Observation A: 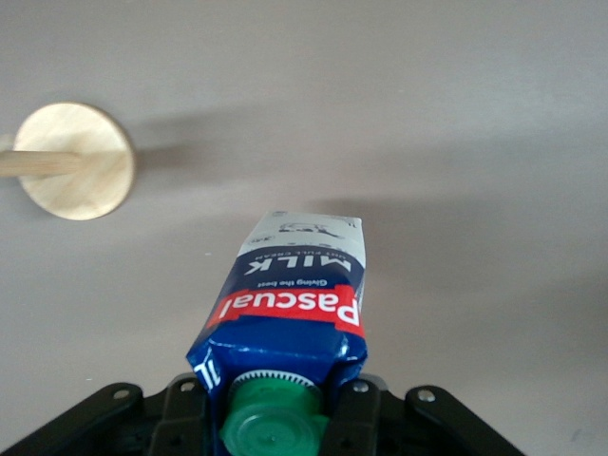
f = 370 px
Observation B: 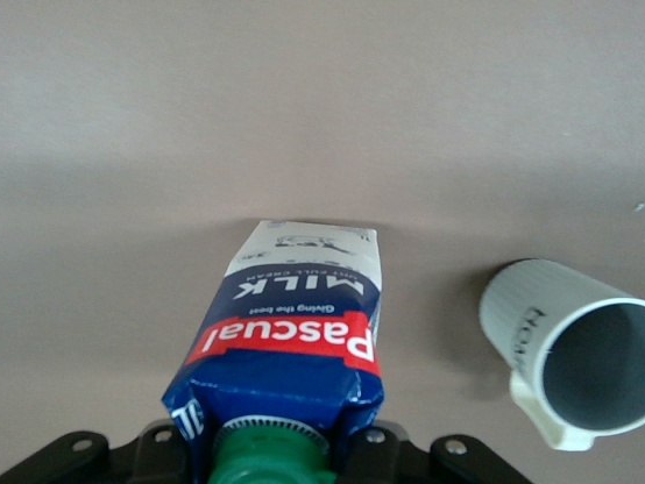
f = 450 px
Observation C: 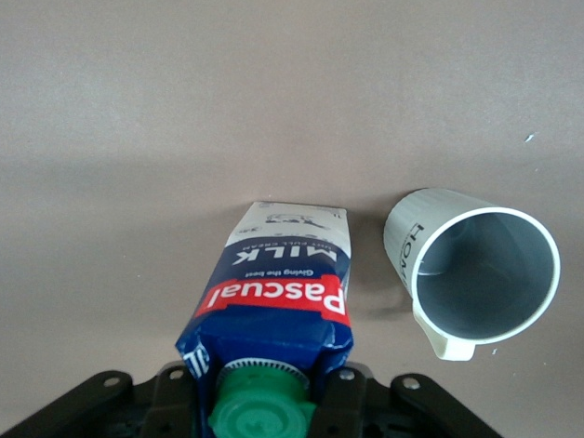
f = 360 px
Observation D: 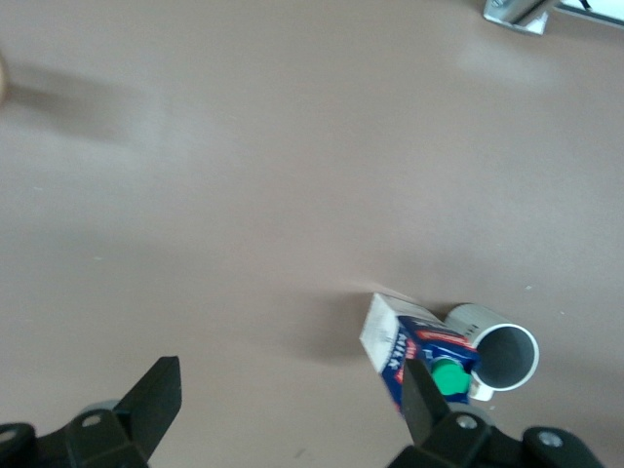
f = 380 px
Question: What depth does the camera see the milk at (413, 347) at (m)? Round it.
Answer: 0.37 m

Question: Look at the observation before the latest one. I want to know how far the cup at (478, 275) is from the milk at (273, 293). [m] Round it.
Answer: 0.19 m

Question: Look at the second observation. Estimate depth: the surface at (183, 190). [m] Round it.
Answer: 0.32 m

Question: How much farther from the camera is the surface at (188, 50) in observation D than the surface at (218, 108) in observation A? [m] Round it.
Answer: 0.09 m

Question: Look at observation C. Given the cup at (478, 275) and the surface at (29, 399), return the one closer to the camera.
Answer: the cup at (478, 275)

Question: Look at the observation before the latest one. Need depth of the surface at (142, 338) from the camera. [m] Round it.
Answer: 0.33 m

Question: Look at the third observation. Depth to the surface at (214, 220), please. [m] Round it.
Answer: 0.30 m

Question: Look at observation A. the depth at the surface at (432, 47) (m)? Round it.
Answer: 0.38 m

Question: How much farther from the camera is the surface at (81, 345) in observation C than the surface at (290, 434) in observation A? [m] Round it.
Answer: 0.22 m

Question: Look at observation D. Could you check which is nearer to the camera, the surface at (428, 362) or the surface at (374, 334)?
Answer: the surface at (428, 362)

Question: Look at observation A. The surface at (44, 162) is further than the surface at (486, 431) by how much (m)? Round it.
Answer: 0.24 m

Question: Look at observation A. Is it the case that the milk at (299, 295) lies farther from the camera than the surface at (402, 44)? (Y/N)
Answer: N

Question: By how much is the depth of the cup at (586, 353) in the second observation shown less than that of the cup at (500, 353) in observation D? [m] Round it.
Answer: 0.19 m

